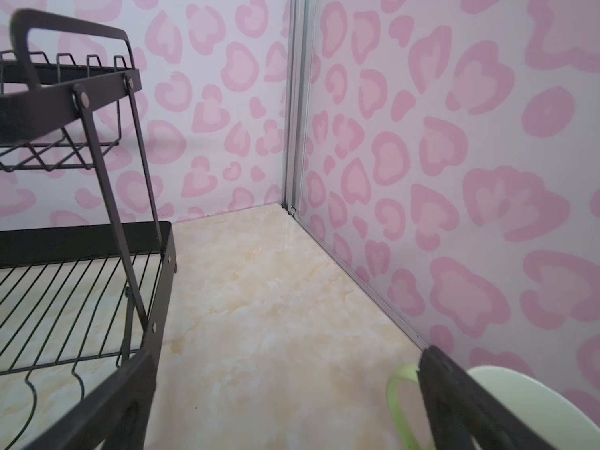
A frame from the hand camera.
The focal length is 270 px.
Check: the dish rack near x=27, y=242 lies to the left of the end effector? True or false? true
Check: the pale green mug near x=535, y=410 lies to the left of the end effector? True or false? false
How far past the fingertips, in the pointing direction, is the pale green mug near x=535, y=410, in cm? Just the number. 3.8
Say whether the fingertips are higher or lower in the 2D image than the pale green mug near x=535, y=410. higher
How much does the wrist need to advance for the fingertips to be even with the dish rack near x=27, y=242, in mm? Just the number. 220
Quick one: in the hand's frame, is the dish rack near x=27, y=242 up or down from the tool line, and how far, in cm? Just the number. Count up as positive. -9.5
